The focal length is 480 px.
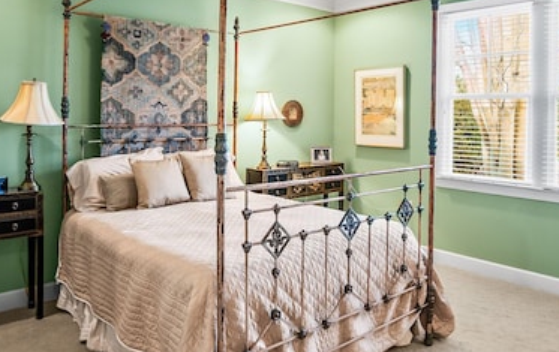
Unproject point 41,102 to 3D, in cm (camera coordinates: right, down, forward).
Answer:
(-164, -51, 332)

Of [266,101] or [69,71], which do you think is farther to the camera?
[266,101]

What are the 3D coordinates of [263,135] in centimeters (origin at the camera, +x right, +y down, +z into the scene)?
(-17, -43, 496)

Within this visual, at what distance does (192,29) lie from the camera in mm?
4231

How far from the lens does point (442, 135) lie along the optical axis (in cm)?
459

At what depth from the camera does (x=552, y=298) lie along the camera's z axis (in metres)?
3.77

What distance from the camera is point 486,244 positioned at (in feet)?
14.2

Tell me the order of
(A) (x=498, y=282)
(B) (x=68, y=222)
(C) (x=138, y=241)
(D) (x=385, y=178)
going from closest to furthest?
1. (C) (x=138, y=241)
2. (B) (x=68, y=222)
3. (A) (x=498, y=282)
4. (D) (x=385, y=178)

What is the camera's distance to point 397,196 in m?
5.03

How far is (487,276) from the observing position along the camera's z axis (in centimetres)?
430

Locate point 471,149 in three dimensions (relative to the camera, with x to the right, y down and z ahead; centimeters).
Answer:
(179, -26, 442)

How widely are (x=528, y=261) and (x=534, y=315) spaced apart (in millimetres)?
704

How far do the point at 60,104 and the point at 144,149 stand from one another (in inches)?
28.6

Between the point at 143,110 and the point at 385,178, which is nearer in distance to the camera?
the point at 143,110

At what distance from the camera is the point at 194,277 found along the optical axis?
2165mm

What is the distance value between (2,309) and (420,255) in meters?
2.97

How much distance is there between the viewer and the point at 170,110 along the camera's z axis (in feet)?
13.6

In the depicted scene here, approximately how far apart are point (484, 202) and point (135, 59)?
3281 mm

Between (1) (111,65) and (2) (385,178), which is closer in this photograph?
(1) (111,65)

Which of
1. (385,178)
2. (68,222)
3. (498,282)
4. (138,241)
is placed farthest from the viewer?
(385,178)

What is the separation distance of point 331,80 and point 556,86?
7.95 feet

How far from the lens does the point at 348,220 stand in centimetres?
261

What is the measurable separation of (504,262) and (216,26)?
11.0 feet
